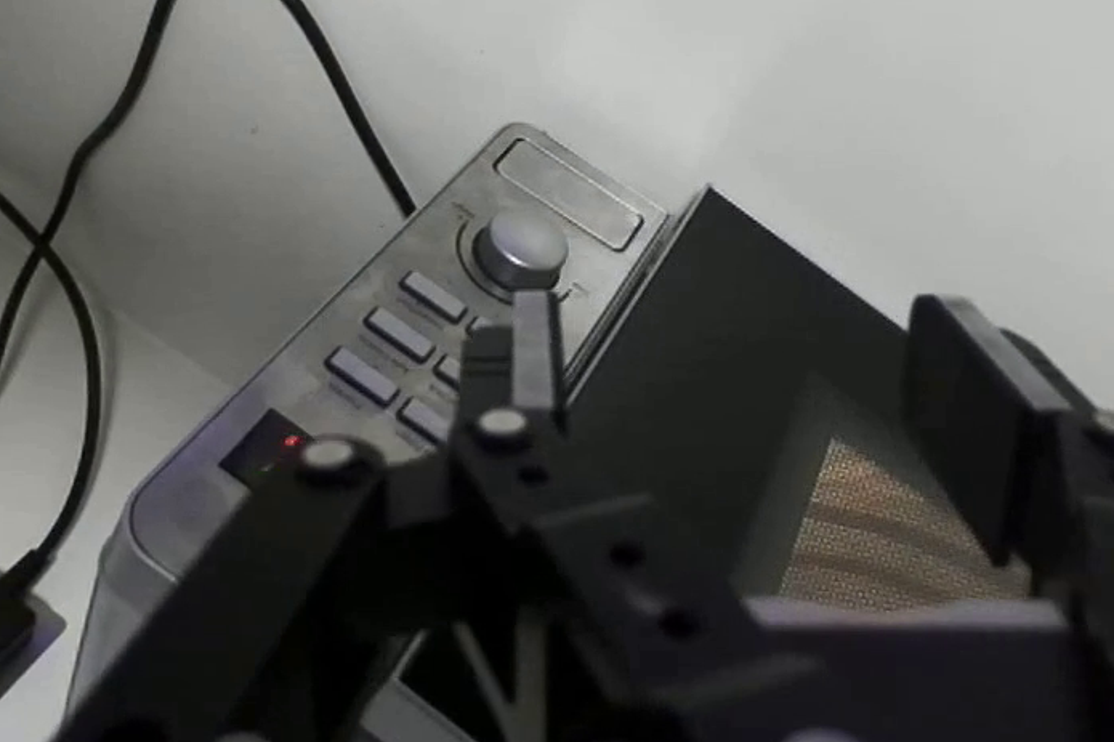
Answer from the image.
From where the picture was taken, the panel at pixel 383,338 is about 34.8 cm away.
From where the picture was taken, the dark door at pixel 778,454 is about 37.1 cm away.
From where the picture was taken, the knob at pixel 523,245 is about 38.6 cm away.
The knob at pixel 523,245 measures 3.4 cm across.
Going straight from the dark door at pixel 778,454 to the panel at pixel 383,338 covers 13.9 cm.
